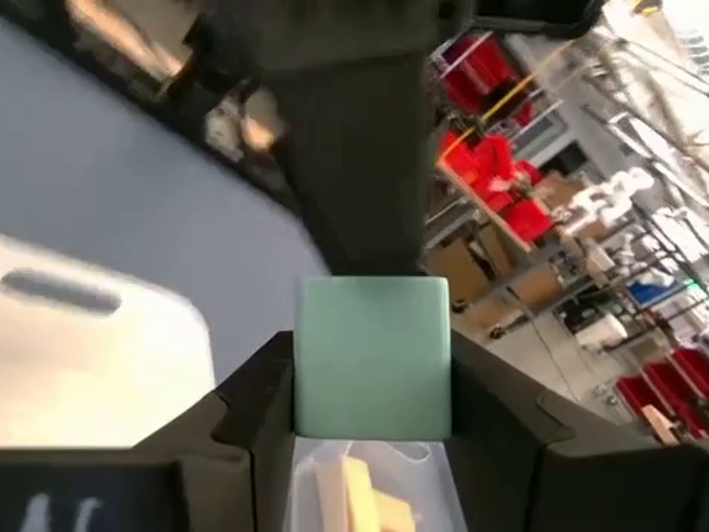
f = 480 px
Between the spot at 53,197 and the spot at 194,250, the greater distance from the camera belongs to the spot at 194,250.
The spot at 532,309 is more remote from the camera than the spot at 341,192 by 152.2 in.
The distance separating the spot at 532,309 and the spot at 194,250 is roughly 152.4 in.
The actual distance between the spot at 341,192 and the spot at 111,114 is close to 18.0 in.
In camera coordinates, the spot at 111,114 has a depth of 17.7 in.
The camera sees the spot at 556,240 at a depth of 136.4 in.
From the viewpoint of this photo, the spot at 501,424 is 2.8 in away.
